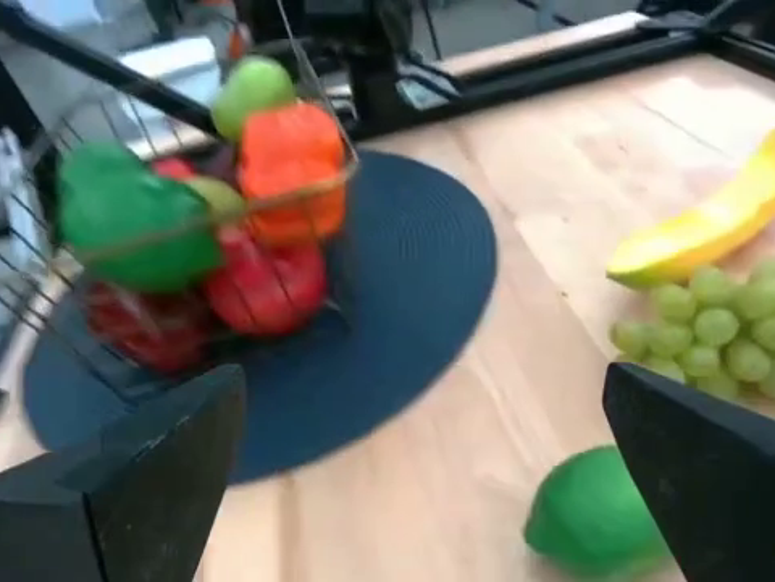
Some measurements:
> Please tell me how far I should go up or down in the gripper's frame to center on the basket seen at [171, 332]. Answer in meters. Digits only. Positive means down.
0.079
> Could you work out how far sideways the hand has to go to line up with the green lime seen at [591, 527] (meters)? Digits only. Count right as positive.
0.072
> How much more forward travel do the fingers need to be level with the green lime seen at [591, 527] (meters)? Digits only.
0.056
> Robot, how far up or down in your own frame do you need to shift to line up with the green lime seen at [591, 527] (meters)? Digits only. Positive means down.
0.096
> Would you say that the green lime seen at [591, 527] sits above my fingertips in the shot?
no
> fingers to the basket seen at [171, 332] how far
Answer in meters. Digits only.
0.250
